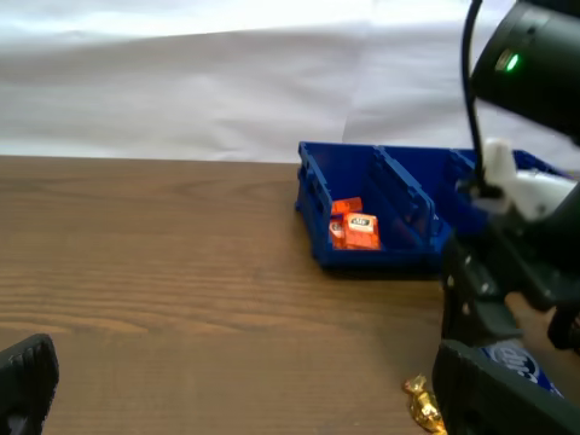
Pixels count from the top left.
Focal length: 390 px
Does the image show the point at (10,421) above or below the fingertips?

below

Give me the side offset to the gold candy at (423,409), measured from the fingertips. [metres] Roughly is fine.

0.12 metres right

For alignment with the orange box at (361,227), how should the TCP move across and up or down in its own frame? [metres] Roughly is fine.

0.11 metres right and 0.12 metres down

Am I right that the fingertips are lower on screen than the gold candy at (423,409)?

no

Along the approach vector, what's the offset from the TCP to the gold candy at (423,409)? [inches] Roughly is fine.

5 inches

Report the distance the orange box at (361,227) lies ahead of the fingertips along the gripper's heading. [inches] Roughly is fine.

12 inches

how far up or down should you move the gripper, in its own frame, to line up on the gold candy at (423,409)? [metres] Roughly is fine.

0.16 metres down

